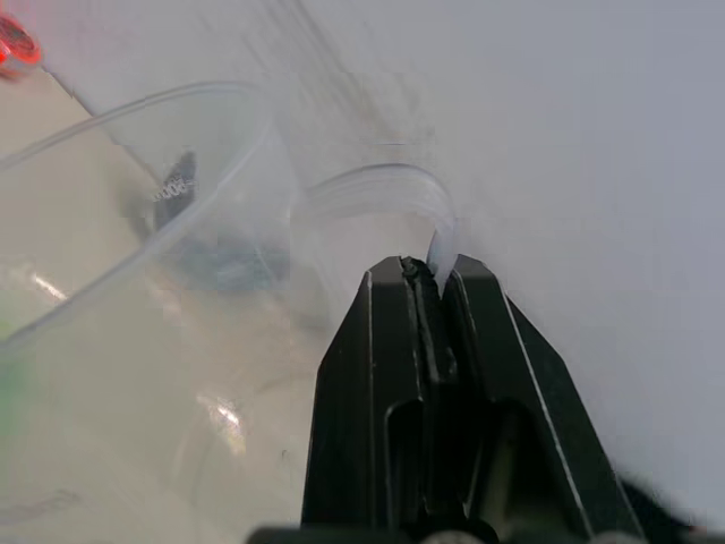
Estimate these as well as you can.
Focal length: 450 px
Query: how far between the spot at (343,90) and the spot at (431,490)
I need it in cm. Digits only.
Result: 44.3
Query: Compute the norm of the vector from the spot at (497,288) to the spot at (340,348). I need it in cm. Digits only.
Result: 2.9
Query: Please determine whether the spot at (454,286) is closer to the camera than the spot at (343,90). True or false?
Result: True.
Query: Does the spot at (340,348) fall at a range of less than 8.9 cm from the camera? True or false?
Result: True.
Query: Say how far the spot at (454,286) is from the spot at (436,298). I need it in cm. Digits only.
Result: 0.4
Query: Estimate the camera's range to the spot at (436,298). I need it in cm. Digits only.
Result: 7.6
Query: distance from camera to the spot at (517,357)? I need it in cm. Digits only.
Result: 6.3
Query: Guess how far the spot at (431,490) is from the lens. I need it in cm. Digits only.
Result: 6.7
